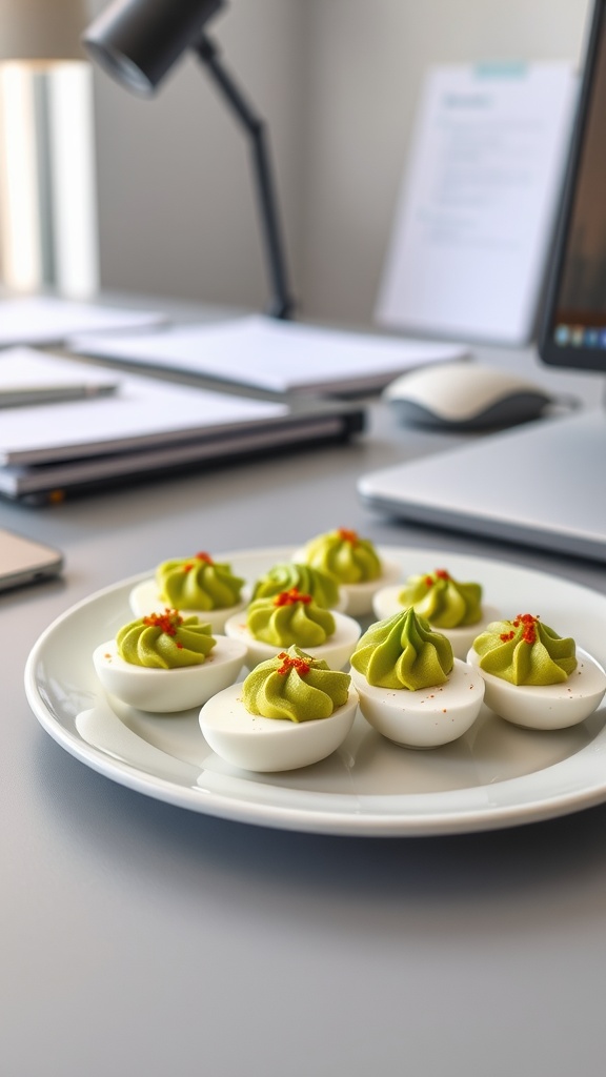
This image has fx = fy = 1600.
> Quick one: depth of the lamp arm?
around 1.345 meters
> Camera-to-spot at (538,687) range?
around 0.574 meters
> Relative to the green avocado filling at (295,687), how far back does the computer mouse at (465,398) sit?
around 0.422 meters
> Find how much deeper the notebook at (273,353) is than the deviled egg at (282,714) in this image.
around 0.572 meters
> depth from camera for the egg white half at (270,733)
around 0.544 meters
